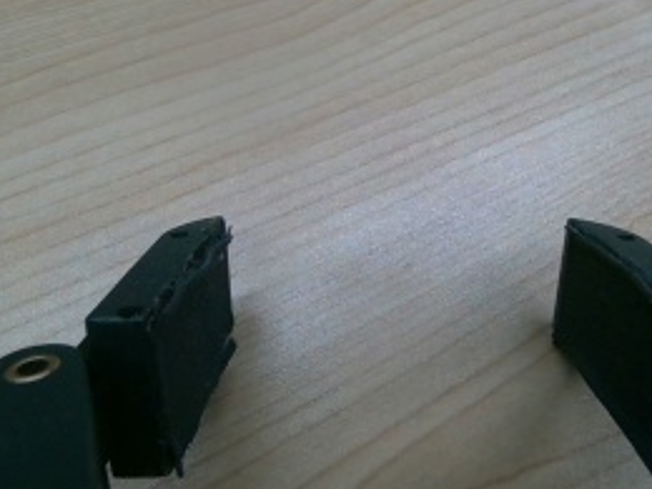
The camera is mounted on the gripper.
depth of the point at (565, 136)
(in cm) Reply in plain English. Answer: Looks like 12.8 cm.
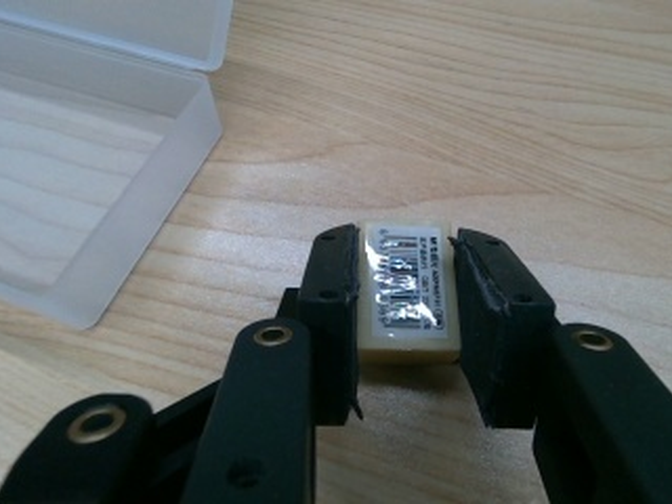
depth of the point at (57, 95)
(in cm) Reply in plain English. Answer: Looks like 15.3 cm.
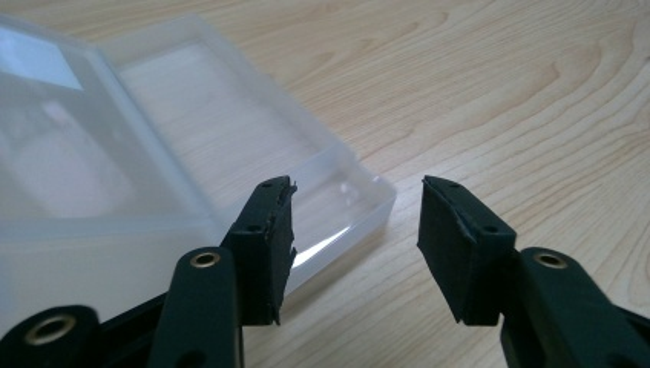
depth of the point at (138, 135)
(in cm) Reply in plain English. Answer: Looks like 19.6 cm.
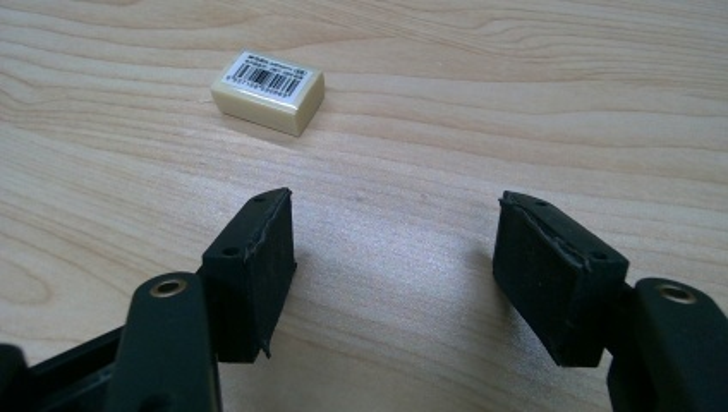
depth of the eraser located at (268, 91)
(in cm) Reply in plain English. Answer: Looks like 12.2 cm.
